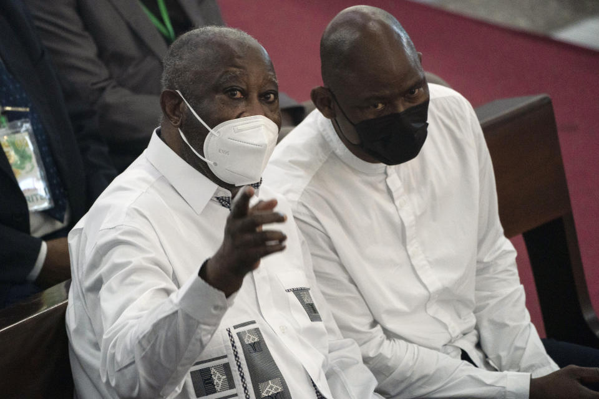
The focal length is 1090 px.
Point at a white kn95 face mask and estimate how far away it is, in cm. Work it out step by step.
Location: (238, 148)
Endpoints: (181, 138), (271, 153)
Span in pixels = √((271 − 181)² + (153 − 138)²) = 91 px
True span ≈ 13.1 cm
Depth = focal length × true span / span in pixels = 1090 × 13.1 / 91 = 156.9 cm
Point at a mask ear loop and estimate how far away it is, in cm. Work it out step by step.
Location: (204, 126)
Endpoints: (177, 90), (213, 166)
Span in pixels = √((213 − 177)² + (166 − 90)²) = 84 px
True span ≈ 12.2 cm
Depth = focal length × true span / span in pixels = 1090 × 12.2 / 84 = 158.3 cm
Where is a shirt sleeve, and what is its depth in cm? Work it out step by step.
Location: (501, 283)
Endpoints: (470, 110), (518, 370)
Span in pixels = √((518 − 470)² + (370 − 110)²) = 264 px
True span ≈ 48.2 cm
Depth = focal length × true span / span in pixels = 1090 × 48.2 / 264 = 199.0 cm
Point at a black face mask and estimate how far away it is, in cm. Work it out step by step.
Location: (393, 133)
Endpoints: (345, 137), (425, 129)
Span in pixels = √((425 − 345)² + (137 − 129)²) = 80 px
True span ≈ 13.4 cm
Depth = focal length × true span / span in pixels = 1090 × 13.4 / 80 = 182.6 cm
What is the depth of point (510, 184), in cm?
220.5
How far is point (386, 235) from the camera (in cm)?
189.4
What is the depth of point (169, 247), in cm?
152.7
